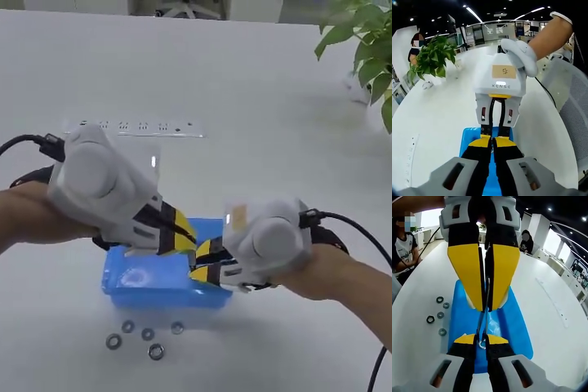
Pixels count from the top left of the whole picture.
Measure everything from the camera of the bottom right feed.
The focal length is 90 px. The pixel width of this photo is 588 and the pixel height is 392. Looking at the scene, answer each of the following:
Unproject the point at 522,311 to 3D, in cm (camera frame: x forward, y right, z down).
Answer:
(22.7, 9.0, 4.8)

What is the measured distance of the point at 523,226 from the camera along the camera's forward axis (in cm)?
313.2

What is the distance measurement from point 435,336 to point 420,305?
8.8cm

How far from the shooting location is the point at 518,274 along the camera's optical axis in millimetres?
372

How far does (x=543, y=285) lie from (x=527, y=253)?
73.31 inches

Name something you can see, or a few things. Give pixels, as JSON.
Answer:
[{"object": "tweezers", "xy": [482, 324]}]

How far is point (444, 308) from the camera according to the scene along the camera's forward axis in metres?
0.17

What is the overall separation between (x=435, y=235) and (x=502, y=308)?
4866mm

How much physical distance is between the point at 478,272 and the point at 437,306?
0.550 ft

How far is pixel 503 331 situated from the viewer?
0.555 ft

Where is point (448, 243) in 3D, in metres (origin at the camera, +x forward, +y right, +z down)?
(0.048, -0.028, -0.036)

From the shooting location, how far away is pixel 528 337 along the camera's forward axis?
0.12 m

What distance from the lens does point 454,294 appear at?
151mm

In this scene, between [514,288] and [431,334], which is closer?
[431,334]

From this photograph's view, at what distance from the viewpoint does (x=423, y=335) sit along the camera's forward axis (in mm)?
115

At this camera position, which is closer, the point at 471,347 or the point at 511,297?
the point at 471,347

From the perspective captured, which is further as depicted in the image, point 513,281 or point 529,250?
point 529,250

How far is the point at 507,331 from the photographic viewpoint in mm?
168
